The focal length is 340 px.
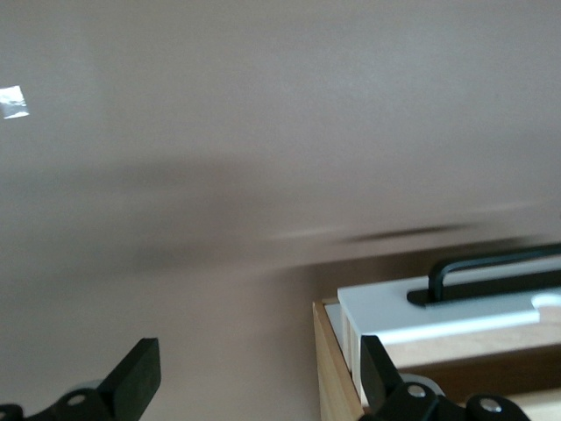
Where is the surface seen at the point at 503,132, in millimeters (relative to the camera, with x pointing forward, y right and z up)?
(422, 276, 103)

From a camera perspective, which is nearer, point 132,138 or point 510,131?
point 132,138

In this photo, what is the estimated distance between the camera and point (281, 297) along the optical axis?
0.45m

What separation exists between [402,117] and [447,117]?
57mm

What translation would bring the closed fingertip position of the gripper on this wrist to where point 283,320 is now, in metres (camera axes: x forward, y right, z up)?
(0.296, 0.011, -0.082)

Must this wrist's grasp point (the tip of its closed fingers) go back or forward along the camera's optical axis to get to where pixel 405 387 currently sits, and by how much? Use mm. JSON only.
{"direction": "back", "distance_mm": 57}

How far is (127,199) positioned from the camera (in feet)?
1.30

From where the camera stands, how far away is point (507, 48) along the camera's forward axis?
0.40 metres

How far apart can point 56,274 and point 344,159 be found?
0.38m

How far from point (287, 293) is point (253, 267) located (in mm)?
59

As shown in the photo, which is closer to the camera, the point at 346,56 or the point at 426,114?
the point at 346,56

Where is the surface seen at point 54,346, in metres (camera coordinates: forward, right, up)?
(0.438, -0.297, -0.172)

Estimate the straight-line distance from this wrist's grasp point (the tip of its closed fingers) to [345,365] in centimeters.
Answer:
20.3

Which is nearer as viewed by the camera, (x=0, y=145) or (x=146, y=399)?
(x=146, y=399)

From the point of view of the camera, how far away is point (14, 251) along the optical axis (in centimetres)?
40.0

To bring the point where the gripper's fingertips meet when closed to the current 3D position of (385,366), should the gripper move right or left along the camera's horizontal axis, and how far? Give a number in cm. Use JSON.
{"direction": "right", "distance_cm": 4.7}

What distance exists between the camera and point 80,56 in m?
0.35

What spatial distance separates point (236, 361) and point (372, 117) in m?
0.37

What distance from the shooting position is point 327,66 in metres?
0.38

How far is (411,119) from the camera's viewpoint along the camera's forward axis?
1.331ft

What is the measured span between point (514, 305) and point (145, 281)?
15.46 inches

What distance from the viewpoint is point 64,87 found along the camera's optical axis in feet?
1.18

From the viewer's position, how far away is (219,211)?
0.41m

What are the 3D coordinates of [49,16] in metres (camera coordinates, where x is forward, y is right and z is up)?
(0.342, -0.237, 0.200)

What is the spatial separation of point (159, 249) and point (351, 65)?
313 mm

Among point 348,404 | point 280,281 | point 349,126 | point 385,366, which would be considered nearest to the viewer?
point 385,366

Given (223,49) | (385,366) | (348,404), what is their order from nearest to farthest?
(385,366), (348,404), (223,49)
